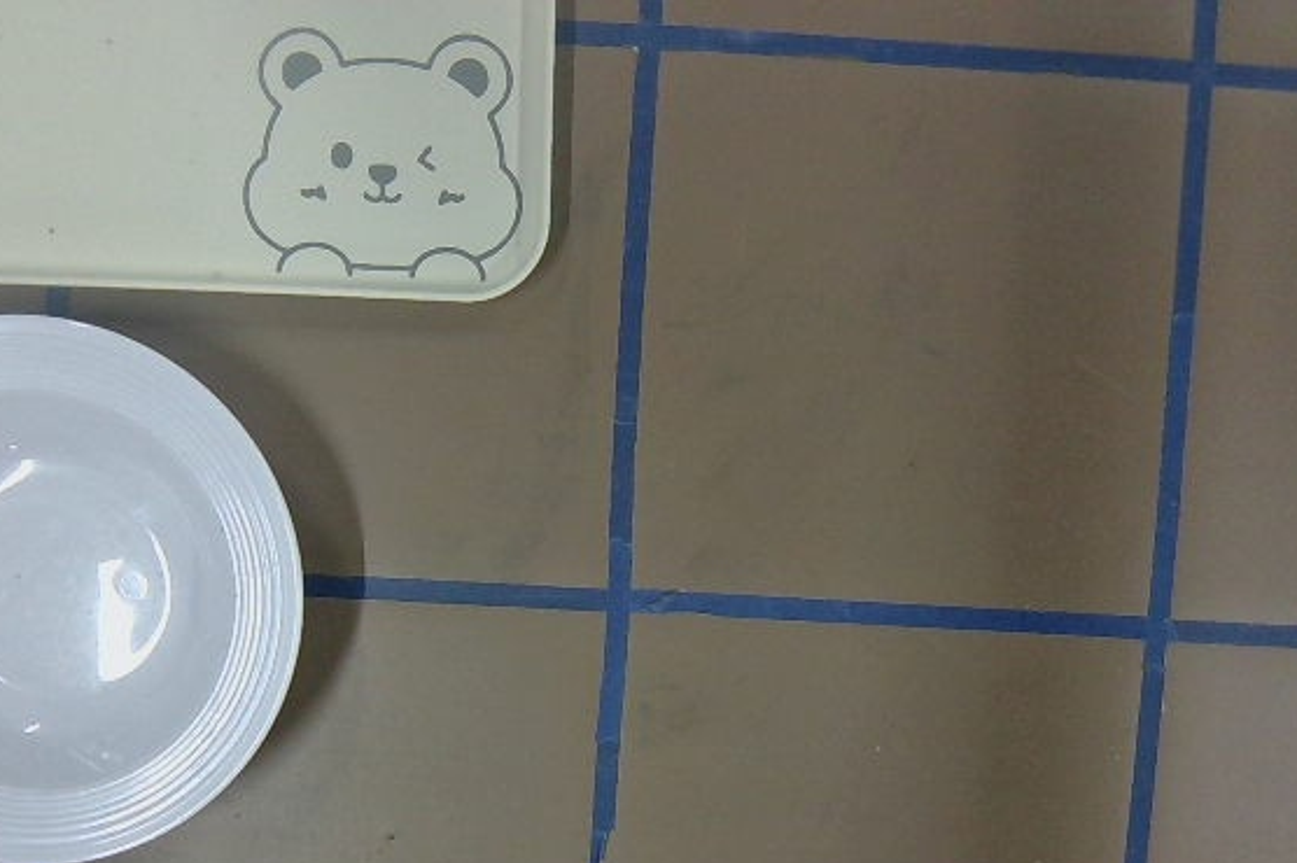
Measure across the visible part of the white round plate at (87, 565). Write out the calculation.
Real span ≈ 22.1 cm
Opposite edges: (87, 327), (87, 859)
Span in the image = 859 - 327 = 532 px
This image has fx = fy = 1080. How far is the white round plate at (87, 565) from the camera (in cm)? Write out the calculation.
Depth = focal length * real span / span in the image = 1080 * 22.1 / 532 = 44.9 cm
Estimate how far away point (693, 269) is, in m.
0.463
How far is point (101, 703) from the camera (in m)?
0.465
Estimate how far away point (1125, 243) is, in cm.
46.6
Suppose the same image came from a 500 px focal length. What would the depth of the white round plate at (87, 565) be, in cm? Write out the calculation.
Depth = focal length * real span / span in the image = 500 * 22.1 / 532 = 20.8 cm
